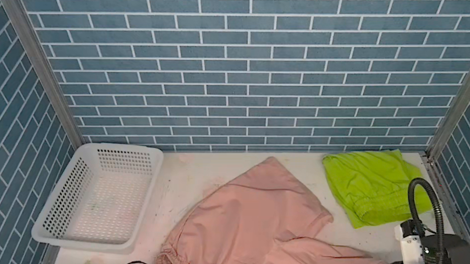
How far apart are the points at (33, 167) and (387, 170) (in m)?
1.03
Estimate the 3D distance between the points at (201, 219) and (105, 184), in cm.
35.3
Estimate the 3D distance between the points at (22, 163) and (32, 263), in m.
0.27
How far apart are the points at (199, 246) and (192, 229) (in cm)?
6.5
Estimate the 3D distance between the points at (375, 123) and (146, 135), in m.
0.76
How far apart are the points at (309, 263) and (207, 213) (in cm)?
32.9
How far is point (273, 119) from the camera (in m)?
1.18
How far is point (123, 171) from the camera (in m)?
1.17
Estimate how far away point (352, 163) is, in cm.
115.5
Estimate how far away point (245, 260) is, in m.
0.99
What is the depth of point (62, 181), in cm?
103.3
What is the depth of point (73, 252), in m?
1.01
